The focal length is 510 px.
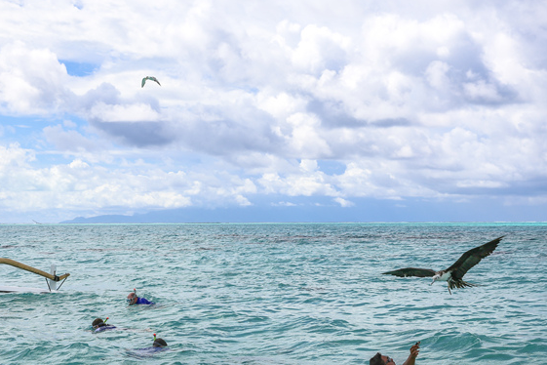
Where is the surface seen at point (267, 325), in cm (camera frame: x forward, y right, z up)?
(1752, -19, -499)

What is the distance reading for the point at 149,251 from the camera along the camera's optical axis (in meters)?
61.3

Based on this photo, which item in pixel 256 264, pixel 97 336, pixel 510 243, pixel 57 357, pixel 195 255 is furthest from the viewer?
pixel 510 243

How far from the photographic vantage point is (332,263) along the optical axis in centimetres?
4234

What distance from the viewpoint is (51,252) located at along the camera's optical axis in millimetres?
61358

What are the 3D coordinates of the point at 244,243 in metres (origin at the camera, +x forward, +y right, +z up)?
(77.63, -4.43, -9.42)

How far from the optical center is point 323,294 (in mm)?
24505

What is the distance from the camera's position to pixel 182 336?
16.0m

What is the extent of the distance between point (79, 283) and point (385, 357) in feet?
79.3

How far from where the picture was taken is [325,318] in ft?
60.1

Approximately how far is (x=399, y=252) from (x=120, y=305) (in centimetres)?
3751

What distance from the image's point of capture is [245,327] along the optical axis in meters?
17.2

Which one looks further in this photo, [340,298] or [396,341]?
[340,298]

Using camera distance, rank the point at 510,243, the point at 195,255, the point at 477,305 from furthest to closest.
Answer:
the point at 510,243
the point at 195,255
the point at 477,305

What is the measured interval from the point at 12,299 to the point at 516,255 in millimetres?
42733

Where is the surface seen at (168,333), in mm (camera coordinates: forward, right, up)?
(16384, -3379, -4871)

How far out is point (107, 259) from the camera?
163 feet

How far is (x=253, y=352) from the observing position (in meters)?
13.8

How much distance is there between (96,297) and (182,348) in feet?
39.9

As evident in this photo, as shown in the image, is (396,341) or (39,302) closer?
(396,341)

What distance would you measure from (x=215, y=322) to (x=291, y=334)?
3.31 metres

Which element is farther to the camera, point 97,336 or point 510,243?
point 510,243

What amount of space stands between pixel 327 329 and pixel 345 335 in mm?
1000
